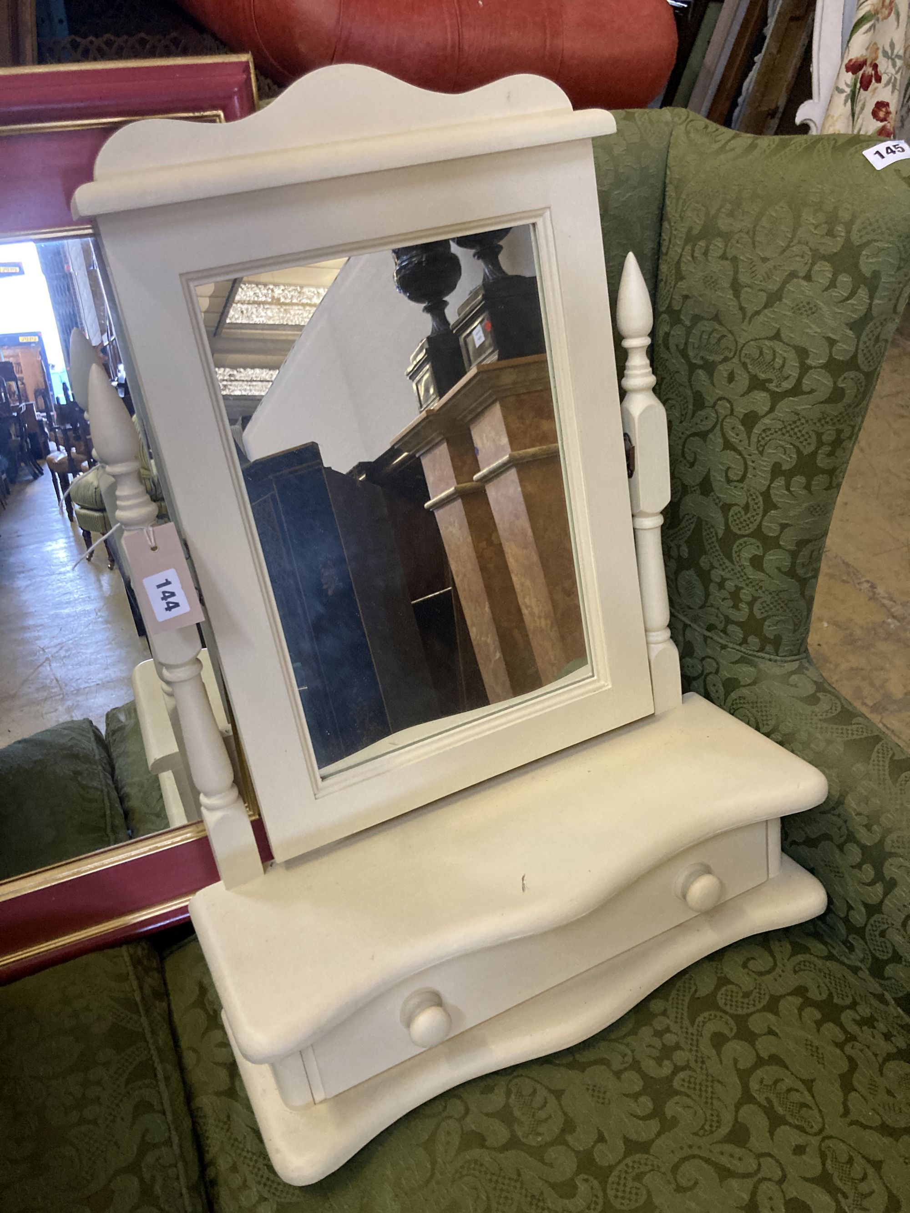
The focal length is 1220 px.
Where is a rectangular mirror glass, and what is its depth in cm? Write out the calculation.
Pixel: (406, 483)
Edge pixels: (371, 255), (439, 726)
Apparent size = √((439 - 371)² + (726 - 255)²) = 476 px
Real size ≈ 31.4 cm
Depth = focal length × real size / apparent size = 1220 × 31.4 / 476 = 80.5 cm
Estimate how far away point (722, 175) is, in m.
0.86
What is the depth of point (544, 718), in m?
0.87
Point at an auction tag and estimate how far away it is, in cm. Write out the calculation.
Pixel: (162, 579)
Edge pixels: (146, 526), (176, 627)
Apparent size = √((176 - 146)² + (627 - 526)²) = 105 px
Real size ≈ 6.3 cm
Depth = focal length × real size / apparent size = 1220 × 6.3 / 105 = 73.2 cm
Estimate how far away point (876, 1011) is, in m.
0.84
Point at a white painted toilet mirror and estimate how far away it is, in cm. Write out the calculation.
Pixel: (371, 626)
Edge pixels: (337, 74), (499, 1059)
Apparent size = √((499 - 337)² + (1059 - 74)²) = 998 px
Real size ≈ 65.5 cm
Depth = focal length × real size / apparent size = 1220 × 65.5 / 998 = 80.1 cm
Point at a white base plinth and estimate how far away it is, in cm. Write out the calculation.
Pixel: (515, 1032)
Edge pixels: (267, 1144), (821, 887)
Apparent size = √((821 - 267)² + (1144 - 887)²) = 611 px
Real size ≈ 40.8 cm
Depth = focal length × real size / apparent size = 1220 × 40.8 / 611 = 81.5 cm
